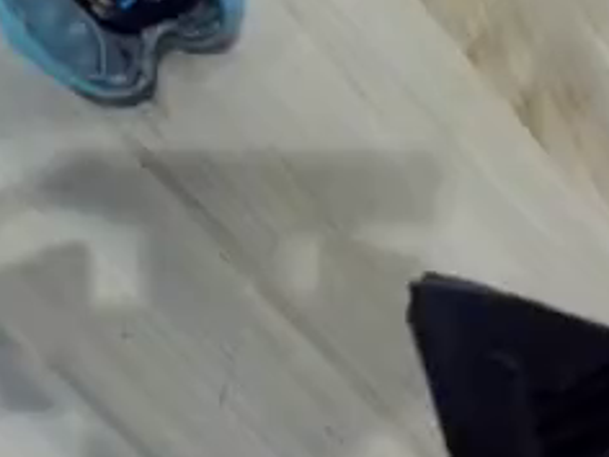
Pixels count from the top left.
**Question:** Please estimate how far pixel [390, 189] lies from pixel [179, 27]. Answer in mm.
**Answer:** It's about 125 mm.

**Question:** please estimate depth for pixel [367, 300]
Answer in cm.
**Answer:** About 42.9 cm.

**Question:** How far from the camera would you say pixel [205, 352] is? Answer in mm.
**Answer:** Estimated at 415 mm.

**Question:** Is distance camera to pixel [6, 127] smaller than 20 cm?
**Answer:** no

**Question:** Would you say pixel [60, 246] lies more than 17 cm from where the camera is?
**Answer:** yes

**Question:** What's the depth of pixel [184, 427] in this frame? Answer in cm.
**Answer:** Maybe 41.6 cm.

